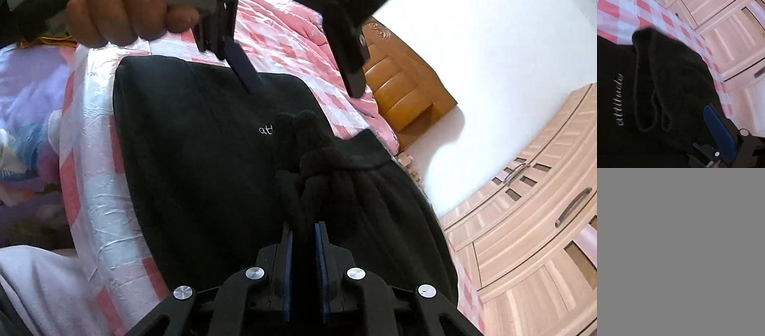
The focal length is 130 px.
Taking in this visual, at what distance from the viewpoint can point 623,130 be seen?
13.2cm

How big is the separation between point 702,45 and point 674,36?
0.295 meters

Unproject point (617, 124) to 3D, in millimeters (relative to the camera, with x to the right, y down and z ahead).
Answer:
(-70, 48, 129)

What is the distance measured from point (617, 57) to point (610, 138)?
10.8cm

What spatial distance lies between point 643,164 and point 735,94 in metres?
0.615

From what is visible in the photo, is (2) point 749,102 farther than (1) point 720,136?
Yes

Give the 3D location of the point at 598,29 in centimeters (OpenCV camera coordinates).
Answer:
(-13.0, -8.8, 16.3)

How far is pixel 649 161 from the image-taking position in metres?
0.129

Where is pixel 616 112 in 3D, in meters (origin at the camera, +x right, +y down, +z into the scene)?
(-0.073, 0.035, 0.134)

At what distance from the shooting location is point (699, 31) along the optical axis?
810 mm

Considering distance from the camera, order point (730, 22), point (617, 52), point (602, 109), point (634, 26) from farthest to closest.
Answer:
point (730, 22) → point (634, 26) → point (617, 52) → point (602, 109)

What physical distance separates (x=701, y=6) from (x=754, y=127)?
0.841 metres

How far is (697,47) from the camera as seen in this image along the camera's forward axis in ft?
1.773

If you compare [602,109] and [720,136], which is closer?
[720,136]

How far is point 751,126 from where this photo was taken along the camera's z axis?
0.564 metres

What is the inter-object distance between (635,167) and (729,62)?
0.680 m

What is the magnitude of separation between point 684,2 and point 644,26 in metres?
0.836

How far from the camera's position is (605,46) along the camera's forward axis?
0.485 ft

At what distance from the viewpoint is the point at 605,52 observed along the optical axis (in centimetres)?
14.7

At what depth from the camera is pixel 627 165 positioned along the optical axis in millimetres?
108

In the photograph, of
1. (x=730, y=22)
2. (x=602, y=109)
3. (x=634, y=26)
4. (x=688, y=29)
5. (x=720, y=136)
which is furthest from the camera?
(x=730, y=22)

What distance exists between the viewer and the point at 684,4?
913 millimetres

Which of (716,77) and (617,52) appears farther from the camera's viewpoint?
(716,77)
